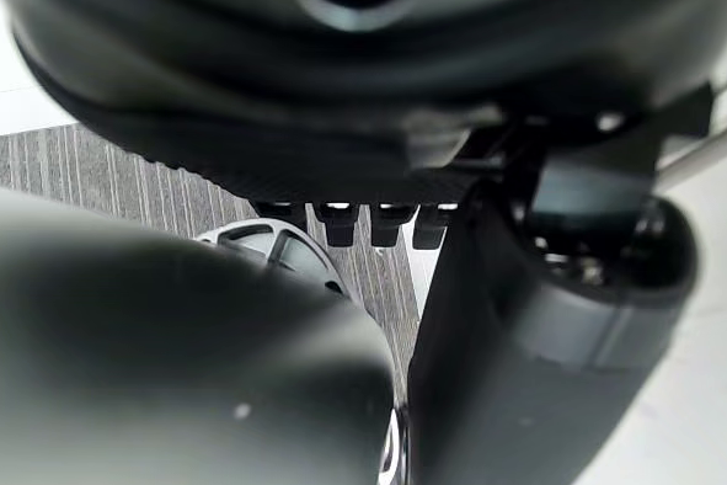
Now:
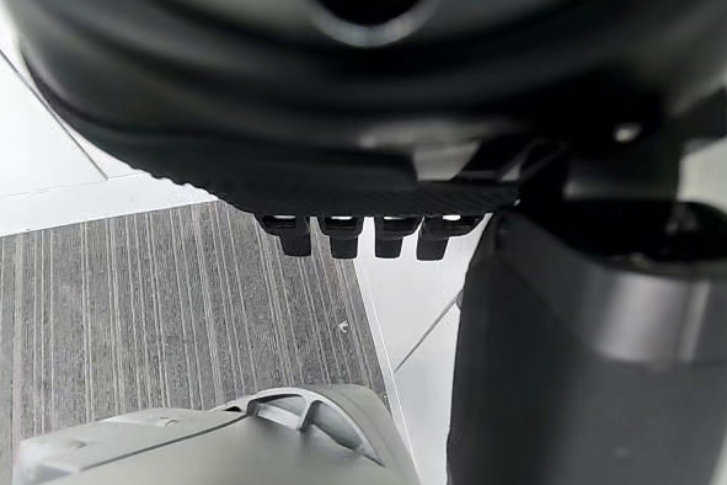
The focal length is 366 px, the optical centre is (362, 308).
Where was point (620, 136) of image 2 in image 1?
moved
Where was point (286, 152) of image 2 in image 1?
on the gripper
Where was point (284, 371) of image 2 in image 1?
hidden
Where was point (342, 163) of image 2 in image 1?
on the gripper
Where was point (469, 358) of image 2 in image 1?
on the gripper
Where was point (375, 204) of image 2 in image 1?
on the gripper
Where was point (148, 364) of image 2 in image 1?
hidden
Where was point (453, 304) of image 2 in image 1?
hidden
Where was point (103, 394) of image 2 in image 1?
hidden
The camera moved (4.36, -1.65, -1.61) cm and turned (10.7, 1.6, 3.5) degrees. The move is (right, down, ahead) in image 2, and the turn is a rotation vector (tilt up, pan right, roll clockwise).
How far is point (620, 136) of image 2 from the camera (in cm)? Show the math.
Match in image 1: it moved, so can't triangulate
Estimated depth ≈ 4.5 cm
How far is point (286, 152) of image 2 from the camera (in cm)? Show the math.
Match in image 1: it moves with the camera, so can't triangulate
Estimated depth ≈ 4.9 cm
